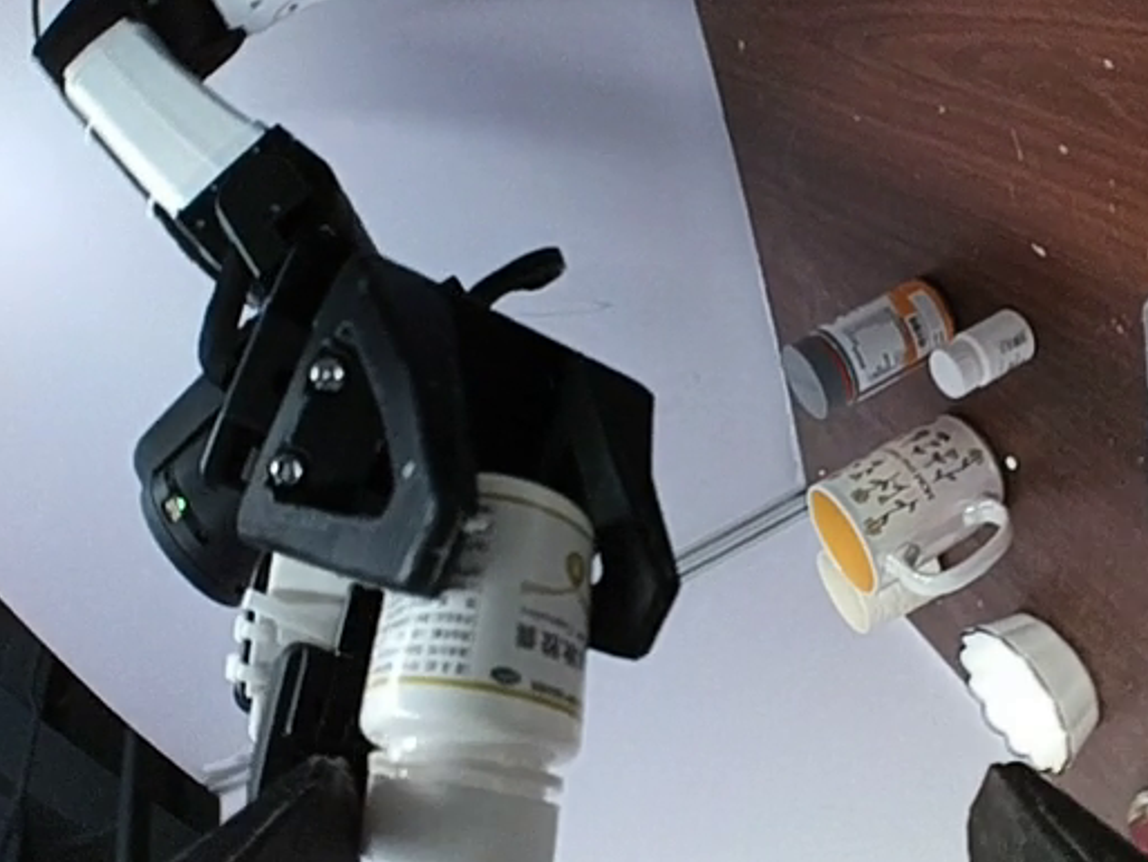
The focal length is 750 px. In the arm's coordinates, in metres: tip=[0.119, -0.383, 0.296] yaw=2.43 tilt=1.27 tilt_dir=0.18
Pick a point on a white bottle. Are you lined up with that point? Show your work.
White bottle: pixel (473, 672)
Spot straight below the gripper: (668, 816)
Error right in the picture ≈ -0.029 m
Error up in the picture ≈ 0.003 m
Picture right, in the arm's axes = (cos(yaw), sin(yaw)) = (cos(2.43), sin(2.43)) = (-0.757, 0.653)
Picture up, in the arm's axes = (-sin(yaw), cos(yaw)) = (-0.653, -0.757)
Move = error right × picture right + error up × picture up = -0.029 × (-0.757, 0.653) + 0.003 × (-0.653, -0.757) = (0.020, -0.021) m
New position = tip + move = (0.119, -0.383) + (0.020, -0.021) = (0.139, -0.404) m
Length of the move = √(0.020² + (-0.021)²) = 0.029 m
Lined up (within 0.02 m)? 0.029 ≥ 0.02, so no
